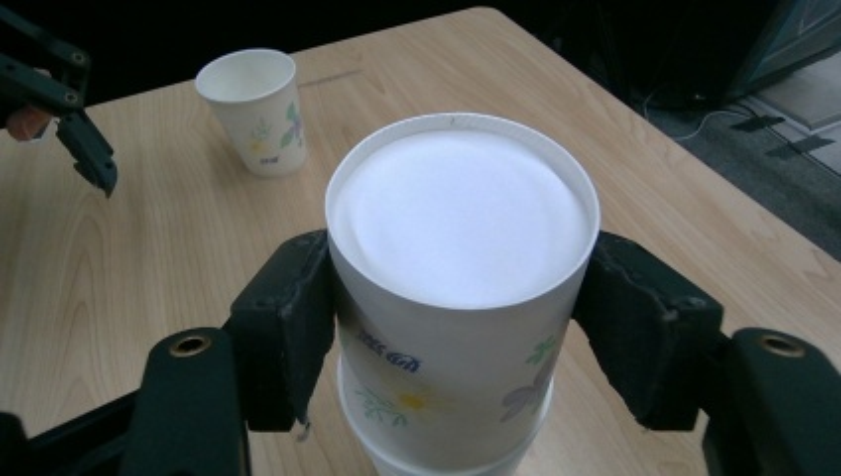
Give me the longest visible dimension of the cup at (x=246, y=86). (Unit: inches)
Somewhere around 3.8 in.
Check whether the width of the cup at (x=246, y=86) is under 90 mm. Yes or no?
yes
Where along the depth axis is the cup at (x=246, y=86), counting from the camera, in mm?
Maybe 349 mm.
